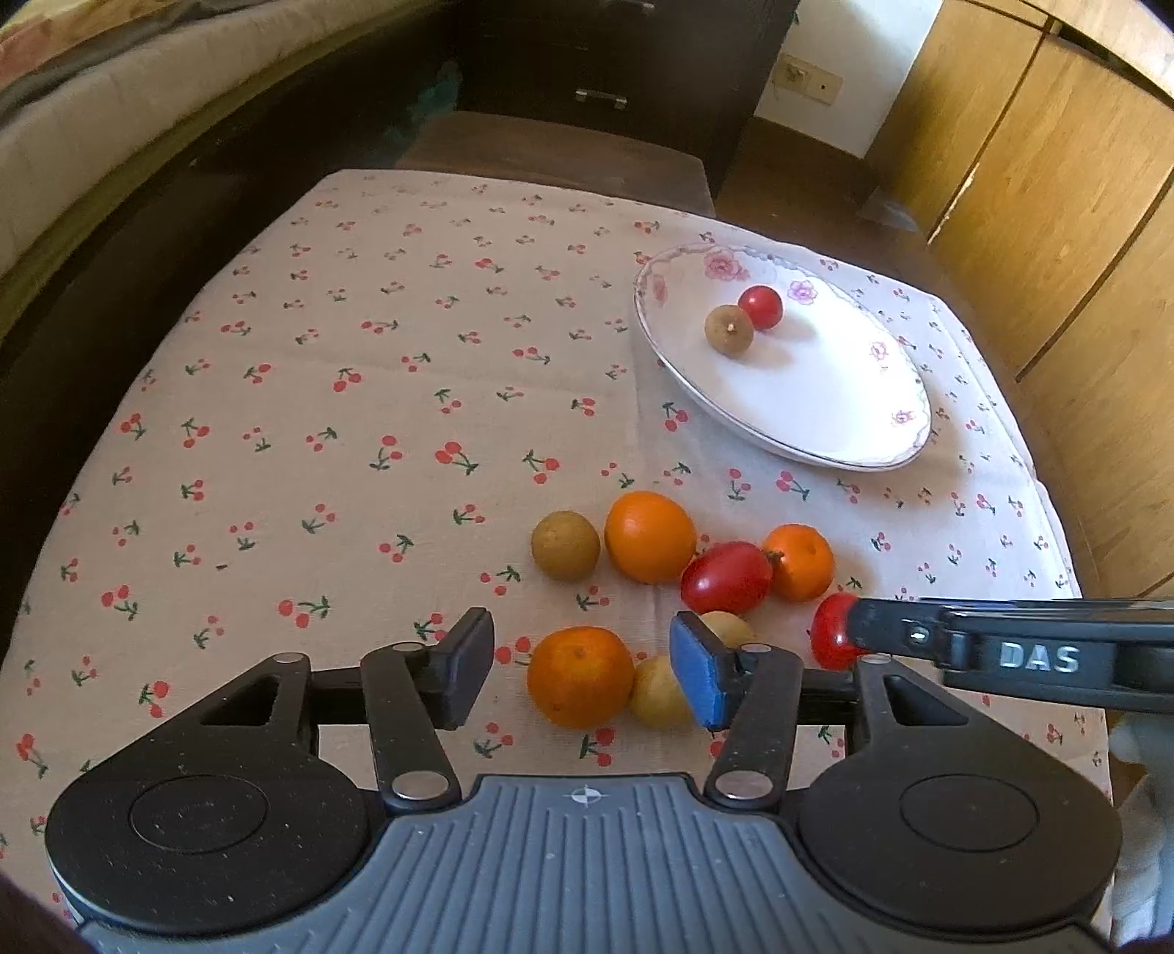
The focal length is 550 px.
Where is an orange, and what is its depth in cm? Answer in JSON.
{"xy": [580, 674], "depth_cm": 16.2}
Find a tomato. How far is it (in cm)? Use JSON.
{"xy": [727, 577], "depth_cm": 20.0}
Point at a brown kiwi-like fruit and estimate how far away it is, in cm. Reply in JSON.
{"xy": [727, 326], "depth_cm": 28.4}
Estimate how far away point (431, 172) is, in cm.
38.1
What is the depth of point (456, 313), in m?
0.28
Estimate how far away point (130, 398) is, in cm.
20.0
